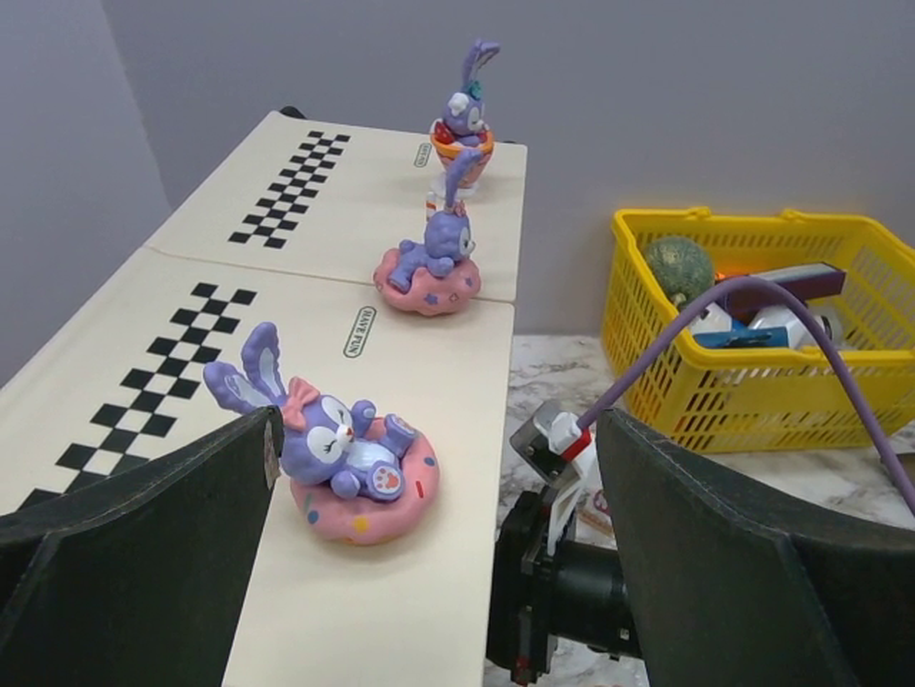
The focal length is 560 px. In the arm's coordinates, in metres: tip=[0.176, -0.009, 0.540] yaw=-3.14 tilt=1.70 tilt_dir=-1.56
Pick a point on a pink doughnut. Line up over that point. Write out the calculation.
Pink doughnut: at (360, 521)
Where the gripper would land: (422, 589)
Gap right in the image ~ -0.026 m
Gap up in the image ~ 0.019 m
Image right, in the arm's axes = (cos(yaw), sin(yaw)) = (cos(-3.14), sin(-3.14)) = (-1.000, -0.002)
Image up, in the arm's axes = (-sin(yaw), cos(yaw)) = (0.002, -1.000)
Move = gap right * image right + gap up * image up = -0.026 * (-1.000, -0.002) + 0.019 * (0.002, -1.000) = (0.026, -0.019) m
Goal = tip + move = (0.176, -0.009) + (0.026, -0.019) = (0.202, -0.028) m
Distance to move = sqrt(0.026**2 + (-0.019)**2) = 0.032 m
Lined up before the move (within 0.02 m)? 0.032 >= 0.02, so no
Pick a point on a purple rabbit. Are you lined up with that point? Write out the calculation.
Purple rabbit: at (325, 450)
Where the gripper would land: (422, 589)
Gap right in the image ~ -0.041 m
Gap up in the image ~ 0.035 m
Image right, in the arm's axes = (cos(yaw), sin(yaw)) = (cos(-3.14), sin(-3.14)) = (-1.000, -0.002)
Image up, in the arm's axes = (-sin(yaw), cos(yaw)) = (0.002, -1.000)
Move = gap right * image right + gap up * image up = -0.041 * (-1.000, -0.002) + 0.035 * (0.002, -1.000) = (0.041, -0.035) m
Goal = tip + move = (0.176, -0.009) + (0.041, -0.035) = (0.217, -0.044) m
Distance to move = sqrt(0.041**2 + (-0.035)**2) = 0.054 m
Lined up (within 0.02 m)? 0.054 >= 0.02, so no
